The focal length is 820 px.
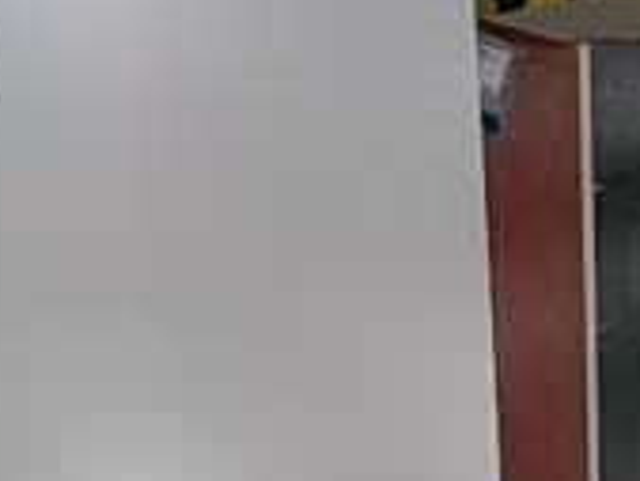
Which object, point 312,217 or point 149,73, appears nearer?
point 149,73

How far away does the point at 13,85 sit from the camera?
10.81 inches

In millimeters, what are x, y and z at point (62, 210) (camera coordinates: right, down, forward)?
(-91, -10, 290)

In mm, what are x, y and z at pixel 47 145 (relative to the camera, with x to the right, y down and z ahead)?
(-94, -32, 285)

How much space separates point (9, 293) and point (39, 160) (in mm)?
47

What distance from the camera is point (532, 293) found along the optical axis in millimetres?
2563

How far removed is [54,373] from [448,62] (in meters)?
0.303

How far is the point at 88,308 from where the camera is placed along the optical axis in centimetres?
29.8

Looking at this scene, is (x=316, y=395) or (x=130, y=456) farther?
(x=316, y=395)

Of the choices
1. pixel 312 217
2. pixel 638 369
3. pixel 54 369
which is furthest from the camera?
pixel 638 369

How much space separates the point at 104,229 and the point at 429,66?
0.239 meters

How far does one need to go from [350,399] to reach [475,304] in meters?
0.136

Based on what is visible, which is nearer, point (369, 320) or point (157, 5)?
point (157, 5)

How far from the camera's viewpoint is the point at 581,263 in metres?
2.930

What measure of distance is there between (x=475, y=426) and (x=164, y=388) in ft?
0.833

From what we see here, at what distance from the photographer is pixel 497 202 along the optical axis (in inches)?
94.09

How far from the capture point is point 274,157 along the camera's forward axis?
0.373m

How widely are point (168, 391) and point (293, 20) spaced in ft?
0.582

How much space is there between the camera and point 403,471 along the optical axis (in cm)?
44.8

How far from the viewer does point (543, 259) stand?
8.659ft

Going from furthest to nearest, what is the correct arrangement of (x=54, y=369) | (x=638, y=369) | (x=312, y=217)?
(x=638, y=369)
(x=312, y=217)
(x=54, y=369)

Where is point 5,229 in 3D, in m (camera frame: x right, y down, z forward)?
(-0.105, -0.003, 0.274)

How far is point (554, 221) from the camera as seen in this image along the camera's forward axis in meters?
2.720
